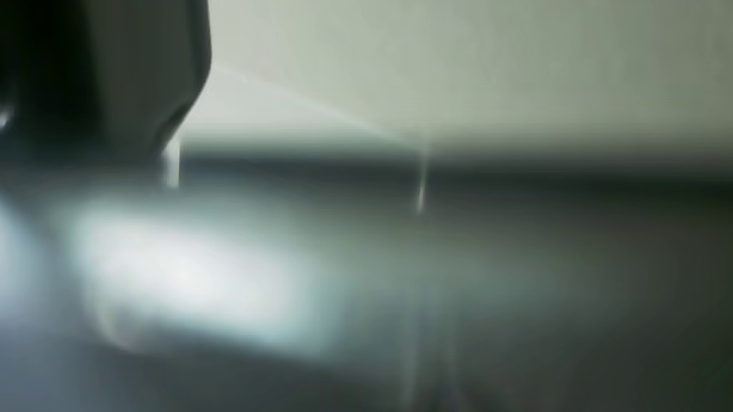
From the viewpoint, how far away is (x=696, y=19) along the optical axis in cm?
42.3

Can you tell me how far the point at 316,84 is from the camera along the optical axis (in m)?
0.49

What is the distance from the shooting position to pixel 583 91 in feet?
1.50

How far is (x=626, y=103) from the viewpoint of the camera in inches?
17.84

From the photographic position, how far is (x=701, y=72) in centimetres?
43.6

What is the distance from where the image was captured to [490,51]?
0.46 meters

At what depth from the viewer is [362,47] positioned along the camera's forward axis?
0.47 metres

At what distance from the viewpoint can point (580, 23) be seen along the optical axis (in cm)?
43.6

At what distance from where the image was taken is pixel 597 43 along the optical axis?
44.0cm
